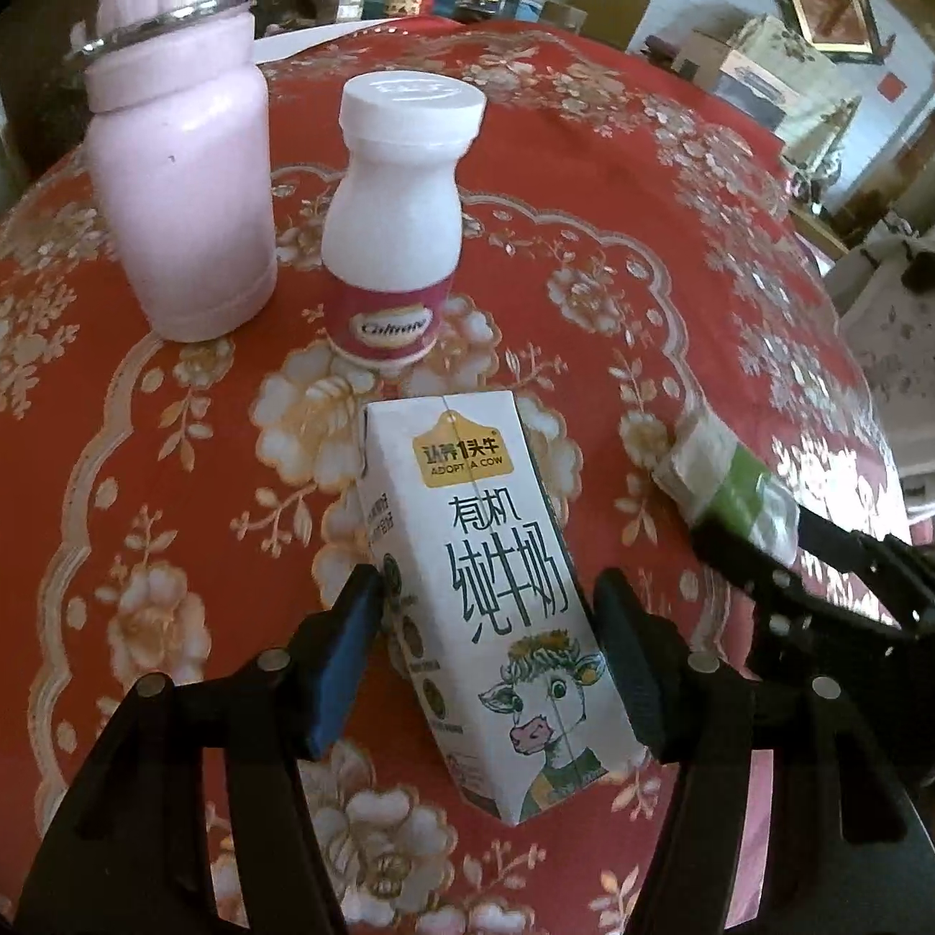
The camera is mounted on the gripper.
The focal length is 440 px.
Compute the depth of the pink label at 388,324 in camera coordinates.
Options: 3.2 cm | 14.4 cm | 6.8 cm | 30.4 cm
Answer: 14.4 cm
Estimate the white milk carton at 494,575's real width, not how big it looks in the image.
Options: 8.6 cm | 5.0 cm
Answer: 5.0 cm
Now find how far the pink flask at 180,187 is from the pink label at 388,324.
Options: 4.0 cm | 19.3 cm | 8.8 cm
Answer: 8.8 cm
